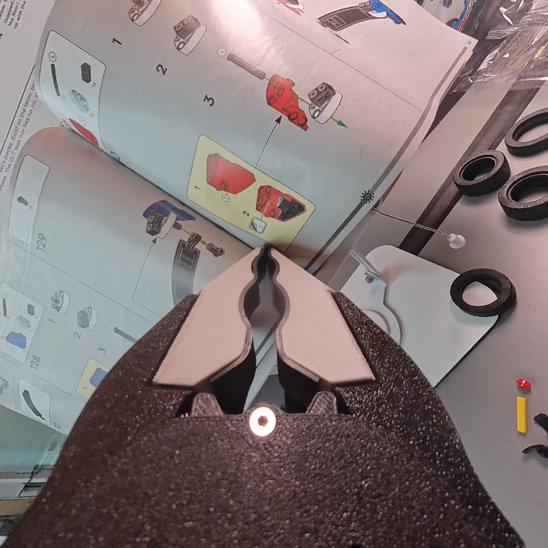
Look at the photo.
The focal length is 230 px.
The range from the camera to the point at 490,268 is nine inches.
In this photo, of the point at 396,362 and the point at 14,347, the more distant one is the point at 14,347.
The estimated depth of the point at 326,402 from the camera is two inches.
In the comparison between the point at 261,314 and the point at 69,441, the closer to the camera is the point at 69,441.
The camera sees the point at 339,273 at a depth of fifteen inches.
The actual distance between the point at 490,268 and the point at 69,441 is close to twelve inches.
